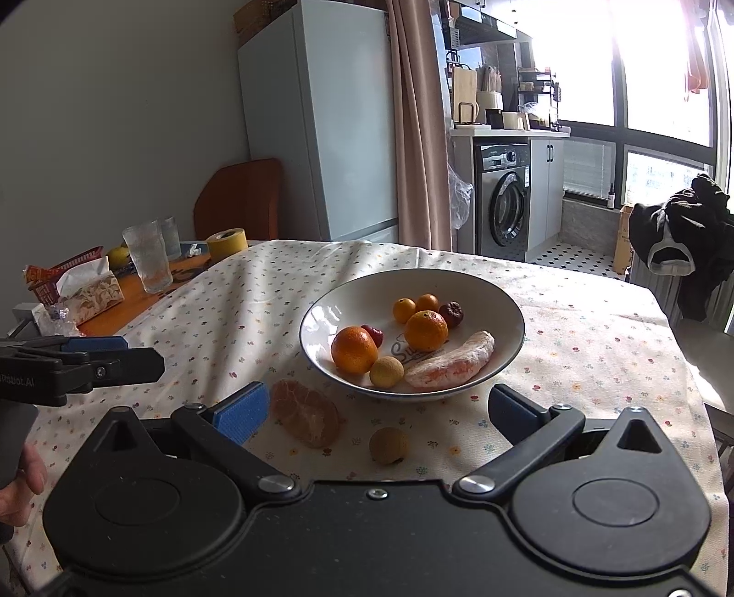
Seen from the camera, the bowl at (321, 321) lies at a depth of 0.339 m.
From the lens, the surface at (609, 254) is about 2.175 m away.
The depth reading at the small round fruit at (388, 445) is 0.216 m.
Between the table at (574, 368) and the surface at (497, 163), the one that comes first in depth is the table at (574, 368).
